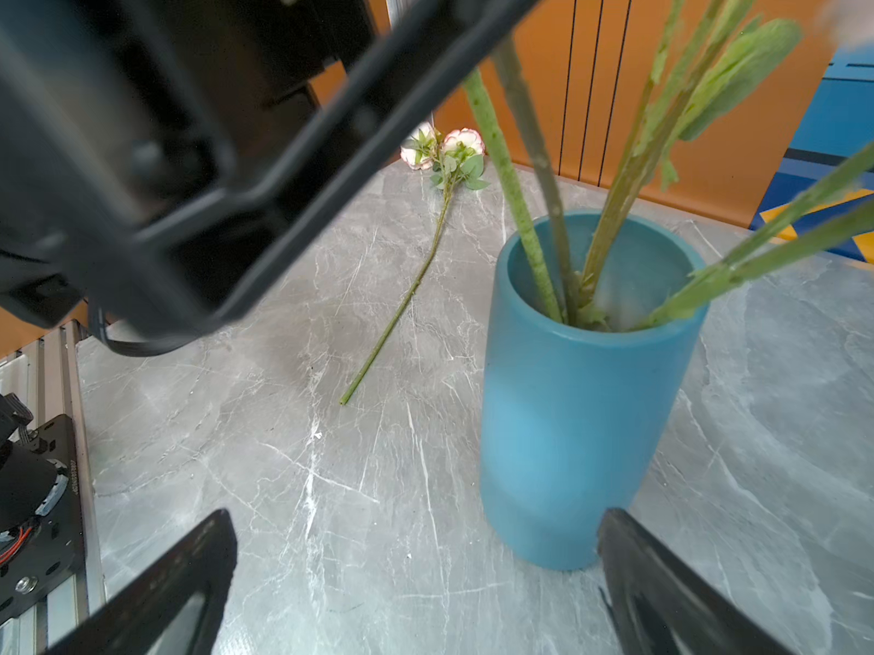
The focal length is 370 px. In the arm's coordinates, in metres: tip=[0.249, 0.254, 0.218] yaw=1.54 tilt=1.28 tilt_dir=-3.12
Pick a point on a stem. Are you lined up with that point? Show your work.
Stem: pixel (511, 192)
Going straight down, the gripper lands at: (471, 645)
Offset right in the picture ≈ 0.045 m
Offset up in the picture ≈ 0.097 m
Picture right, in the arm's axes = (cos(yaw), sin(yaw)) = (cos(1.54), sin(1.54)) = (0.031, 1.000)
Picture up, in the arm's axes = (-sin(yaw), cos(yaw)) = (-1.000, 0.031)
Move = offset right · picture right + offset up · picture up = 0.045 · (0.031, 1.000) + 0.097 · (-1.000, 0.031) = (-0.096, 0.048) m
New position = tip + move = (0.249, 0.254) + (-0.096, 0.048) = (0.153, 0.302) m
Length of the move = √((-0.096)² + 0.048²) = 0.107 m
Lined up (within 0.02 m)? 0.107 ≥ 0.02, so no
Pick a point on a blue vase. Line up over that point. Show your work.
Blue vase: pixel (579, 389)
Going straight down, the gripper lands at: (471, 645)
Offset right in the picture ≈ 0.057 m
Offset up in the picture ≈ 0.041 m
Picture right, in the arm's axes = (cos(yaw), sin(yaw)) = (cos(1.54), sin(1.54)) = (0.031, 1.000)
Picture up, in the arm's axes = (-sin(yaw), cos(yaw)) = (-1.000, 0.031)
Move = offset right · picture right + offset up · picture up = 0.057 · (0.031, 1.000) + 0.041 · (-1.000, 0.031) = (-0.039, 0.058) m
New position = tip + move = (0.249, 0.254) + (-0.039, 0.058) = (0.210, 0.312) m
Length of the move = √((-0.039)² + 0.058²) = 0.070 m
Lined up already (within 0.02 m)? 0.070 ≥ 0.02, so no
